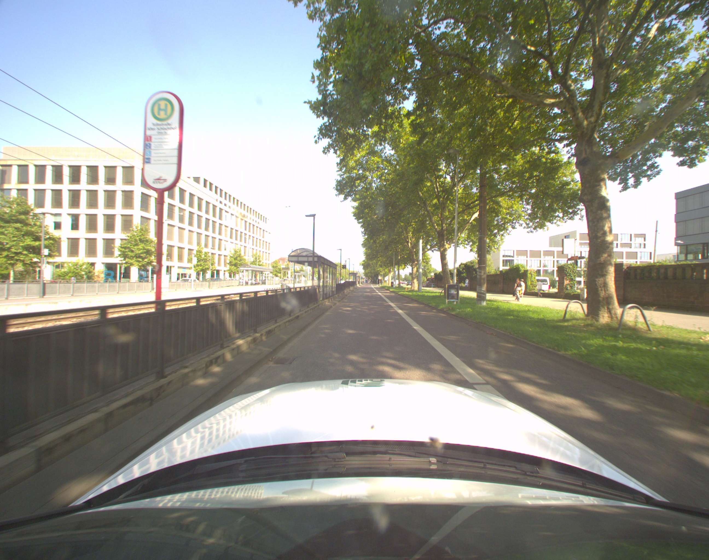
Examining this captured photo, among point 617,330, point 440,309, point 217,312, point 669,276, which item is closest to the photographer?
point 217,312

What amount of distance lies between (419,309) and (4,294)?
20367 mm

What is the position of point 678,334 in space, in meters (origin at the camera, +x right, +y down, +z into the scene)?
(8.10, 1.40, 6.73)

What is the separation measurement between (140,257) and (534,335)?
41913mm

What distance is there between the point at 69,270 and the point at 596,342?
50.5 metres

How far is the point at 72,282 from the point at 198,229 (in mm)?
25115

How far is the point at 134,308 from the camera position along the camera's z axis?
13891 mm

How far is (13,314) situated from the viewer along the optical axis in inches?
393

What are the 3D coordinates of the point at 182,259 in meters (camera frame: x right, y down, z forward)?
(-34.48, -3.63, 51.64)

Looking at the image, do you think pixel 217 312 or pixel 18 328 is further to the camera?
pixel 18 328

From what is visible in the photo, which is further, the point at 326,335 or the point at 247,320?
the point at 326,335

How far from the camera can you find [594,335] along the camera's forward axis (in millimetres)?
6421

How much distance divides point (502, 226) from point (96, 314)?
28.9 m

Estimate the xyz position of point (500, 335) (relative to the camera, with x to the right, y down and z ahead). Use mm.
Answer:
(3759, 1483, 7052)

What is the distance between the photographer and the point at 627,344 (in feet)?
18.0

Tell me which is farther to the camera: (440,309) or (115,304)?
(115,304)

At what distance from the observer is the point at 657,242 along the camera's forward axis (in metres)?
27.2

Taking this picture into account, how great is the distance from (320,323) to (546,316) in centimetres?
816

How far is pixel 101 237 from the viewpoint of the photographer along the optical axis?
4081cm

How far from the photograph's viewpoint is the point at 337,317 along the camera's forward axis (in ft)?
36.0

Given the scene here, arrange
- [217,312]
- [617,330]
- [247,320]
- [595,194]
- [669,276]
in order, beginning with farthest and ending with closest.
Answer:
1. [669,276]
2. [595,194]
3. [617,330]
4. [247,320]
5. [217,312]

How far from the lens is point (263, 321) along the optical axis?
662cm

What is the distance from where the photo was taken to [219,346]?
4.74 meters
